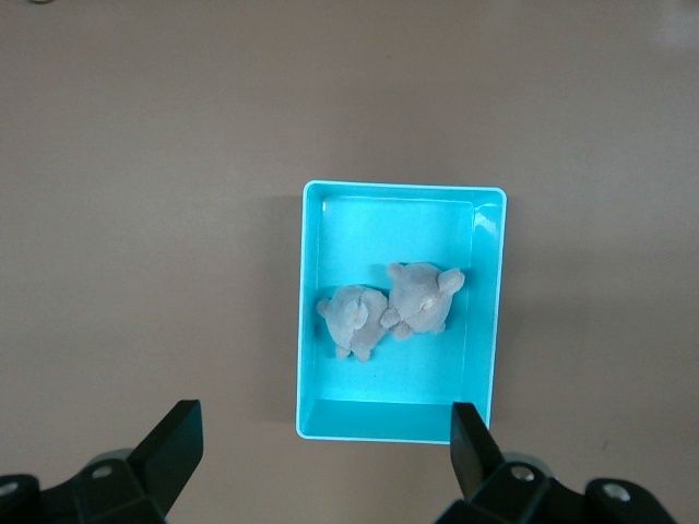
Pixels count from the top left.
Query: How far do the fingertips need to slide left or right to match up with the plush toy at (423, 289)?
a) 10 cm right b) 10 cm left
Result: a
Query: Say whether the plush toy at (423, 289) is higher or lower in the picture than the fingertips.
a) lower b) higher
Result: b
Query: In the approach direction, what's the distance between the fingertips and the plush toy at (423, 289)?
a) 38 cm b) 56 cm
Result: a
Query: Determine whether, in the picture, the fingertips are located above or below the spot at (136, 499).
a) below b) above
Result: b
